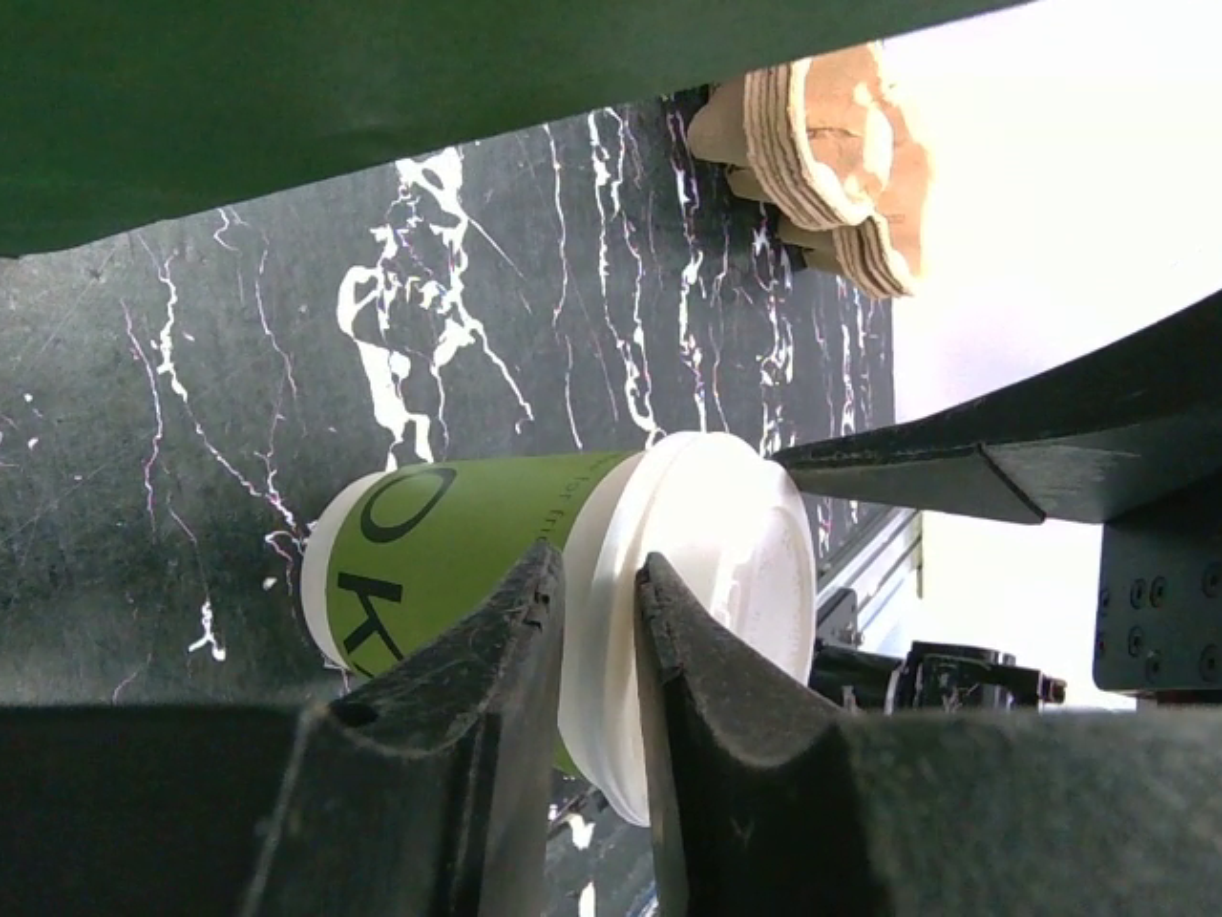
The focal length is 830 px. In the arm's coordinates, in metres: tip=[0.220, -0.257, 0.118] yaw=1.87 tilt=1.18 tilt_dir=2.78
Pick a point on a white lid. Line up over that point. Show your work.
White lid: pixel (709, 507)
Going straight down, the gripper lands at: (591, 564)
Offset right in the image ≈ 0.030 m
Offset up in the image ≈ 0.009 m
Image right, in the arm's axes = (cos(yaw), sin(yaw)) = (cos(1.87), sin(1.87)) = (-0.295, 0.956)
Image up, in the arm's axes = (-sin(yaw), cos(yaw)) = (-0.956, -0.295)
Move = offset right · image right + offset up · image up = 0.030 · (-0.295, 0.956) + 0.009 · (-0.956, -0.295) = (-0.017, 0.026) m
New position = tip + move = (0.220, -0.257) + (-0.017, 0.026) = (0.203, -0.231) m
Distance to move = √((-0.017)² + 0.026²) = 0.031 m
Lined up to begin with (within 0.02 m)? 0.031 ≥ 0.02, so no
